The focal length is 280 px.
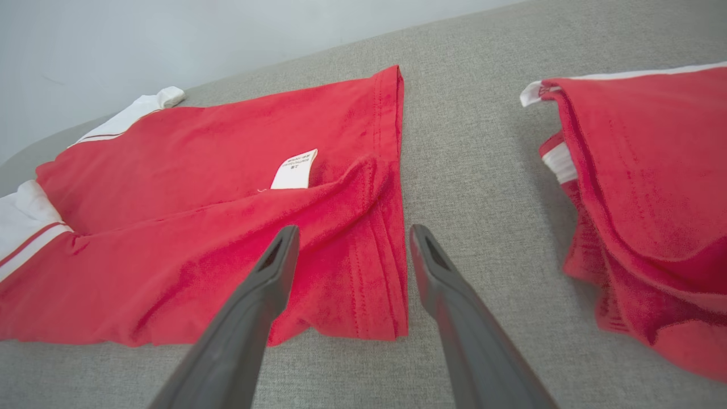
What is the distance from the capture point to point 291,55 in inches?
18.28

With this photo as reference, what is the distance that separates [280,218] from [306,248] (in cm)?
2.4

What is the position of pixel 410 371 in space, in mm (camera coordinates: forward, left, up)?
(134, -24, -82)

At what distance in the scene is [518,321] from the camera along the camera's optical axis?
133 millimetres

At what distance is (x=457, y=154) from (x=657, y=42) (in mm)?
190

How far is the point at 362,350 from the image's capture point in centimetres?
14.3

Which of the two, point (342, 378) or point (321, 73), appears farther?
point (321, 73)

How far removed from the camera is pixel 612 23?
0.722 feet

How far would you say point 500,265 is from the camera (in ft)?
0.48

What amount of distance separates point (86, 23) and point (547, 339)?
2.236 ft

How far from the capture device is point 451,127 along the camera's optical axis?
0.20 meters

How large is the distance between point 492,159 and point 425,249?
0.368ft

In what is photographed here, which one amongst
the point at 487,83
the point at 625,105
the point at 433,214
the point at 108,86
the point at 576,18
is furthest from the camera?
the point at 108,86

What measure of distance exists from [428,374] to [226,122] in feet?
0.84

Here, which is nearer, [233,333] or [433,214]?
[233,333]

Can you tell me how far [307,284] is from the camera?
6.07 inches

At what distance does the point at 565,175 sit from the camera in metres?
0.13

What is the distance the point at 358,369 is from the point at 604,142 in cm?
15.3

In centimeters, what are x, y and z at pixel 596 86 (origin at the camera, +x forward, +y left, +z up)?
(12.5, -10.9, 5.4)

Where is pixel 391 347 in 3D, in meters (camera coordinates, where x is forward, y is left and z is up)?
(0.141, -0.015, -0.073)

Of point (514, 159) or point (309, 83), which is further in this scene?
point (309, 83)

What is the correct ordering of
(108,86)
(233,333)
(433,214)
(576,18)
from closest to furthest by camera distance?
(233,333), (433,214), (576,18), (108,86)

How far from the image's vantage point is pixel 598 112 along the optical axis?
116 mm
